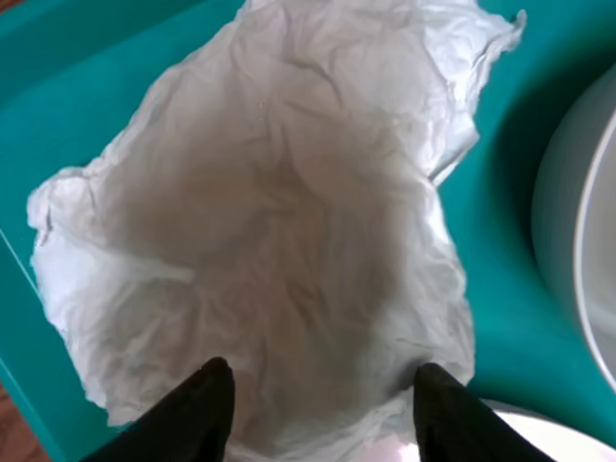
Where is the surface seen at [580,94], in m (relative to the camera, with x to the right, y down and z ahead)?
(0.085, -0.043, 0.126)

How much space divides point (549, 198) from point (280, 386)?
0.302ft

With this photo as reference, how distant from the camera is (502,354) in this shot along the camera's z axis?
142 millimetres

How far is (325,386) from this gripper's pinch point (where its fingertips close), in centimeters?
1.2

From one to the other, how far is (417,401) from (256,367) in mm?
44

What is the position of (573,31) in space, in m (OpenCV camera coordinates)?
(0.081, -0.061, 0.123)

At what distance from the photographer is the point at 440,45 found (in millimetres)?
110

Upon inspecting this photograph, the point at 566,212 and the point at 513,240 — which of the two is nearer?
the point at 566,212

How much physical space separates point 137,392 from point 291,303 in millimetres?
54

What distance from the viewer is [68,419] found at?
15.3cm

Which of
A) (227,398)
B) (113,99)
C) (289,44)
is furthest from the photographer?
(113,99)

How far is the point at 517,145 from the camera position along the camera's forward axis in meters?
0.131

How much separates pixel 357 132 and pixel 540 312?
9.3 cm

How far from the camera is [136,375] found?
0.122 m

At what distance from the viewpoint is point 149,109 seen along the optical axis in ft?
0.400

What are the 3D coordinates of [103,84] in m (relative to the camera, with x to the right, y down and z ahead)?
(-0.065, -0.047, 0.135)

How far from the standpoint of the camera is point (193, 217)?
0.118 metres

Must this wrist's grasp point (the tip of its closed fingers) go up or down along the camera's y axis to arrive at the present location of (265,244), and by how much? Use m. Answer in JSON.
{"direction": "up", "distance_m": 0.030}

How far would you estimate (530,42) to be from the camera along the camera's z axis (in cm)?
12.4

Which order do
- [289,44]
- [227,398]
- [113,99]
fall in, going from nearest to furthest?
[227,398], [289,44], [113,99]

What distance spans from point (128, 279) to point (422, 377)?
3.35 inches

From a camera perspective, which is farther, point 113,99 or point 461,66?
point 113,99

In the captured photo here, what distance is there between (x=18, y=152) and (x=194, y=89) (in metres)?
0.070

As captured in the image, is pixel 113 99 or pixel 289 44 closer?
pixel 289 44

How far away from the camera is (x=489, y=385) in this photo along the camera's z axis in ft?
0.475

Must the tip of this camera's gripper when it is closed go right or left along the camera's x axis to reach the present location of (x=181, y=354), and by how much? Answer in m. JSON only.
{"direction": "left", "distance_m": 0.039}

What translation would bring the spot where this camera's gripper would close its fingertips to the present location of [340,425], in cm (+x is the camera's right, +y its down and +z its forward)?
(0.5, 1.5, 0.8)
